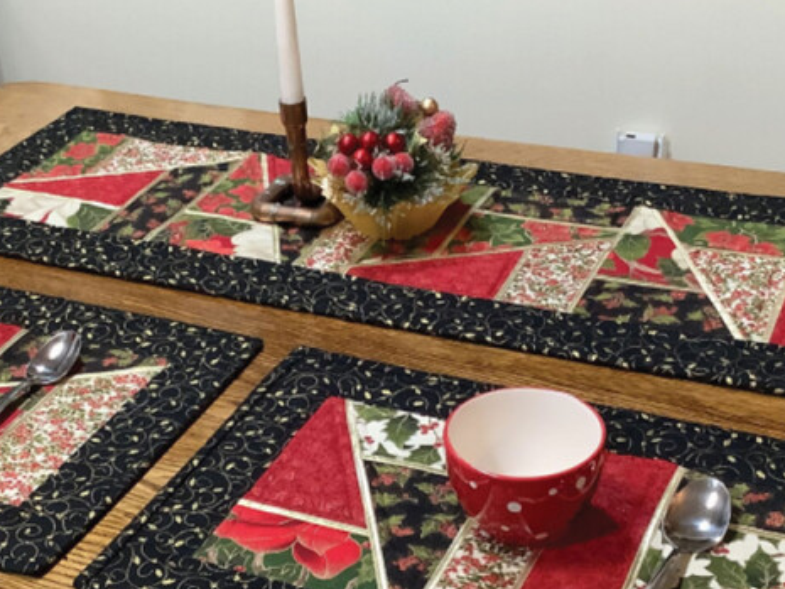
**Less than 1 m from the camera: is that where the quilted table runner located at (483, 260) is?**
no

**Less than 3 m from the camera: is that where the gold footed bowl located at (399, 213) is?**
yes

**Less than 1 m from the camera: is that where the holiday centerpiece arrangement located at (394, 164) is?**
no

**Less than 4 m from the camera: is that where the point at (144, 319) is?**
yes

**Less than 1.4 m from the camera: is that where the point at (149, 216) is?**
no

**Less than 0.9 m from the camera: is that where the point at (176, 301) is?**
no

